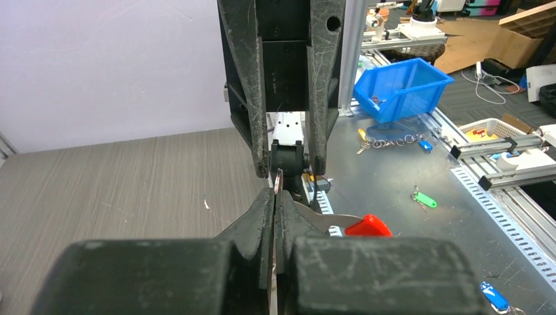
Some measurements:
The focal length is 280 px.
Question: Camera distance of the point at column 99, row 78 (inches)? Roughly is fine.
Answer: 29 in

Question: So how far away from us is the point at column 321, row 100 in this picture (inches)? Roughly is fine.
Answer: 6 in

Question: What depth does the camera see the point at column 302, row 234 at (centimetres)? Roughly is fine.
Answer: 8 cm

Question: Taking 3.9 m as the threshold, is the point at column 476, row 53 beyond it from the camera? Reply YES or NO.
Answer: NO

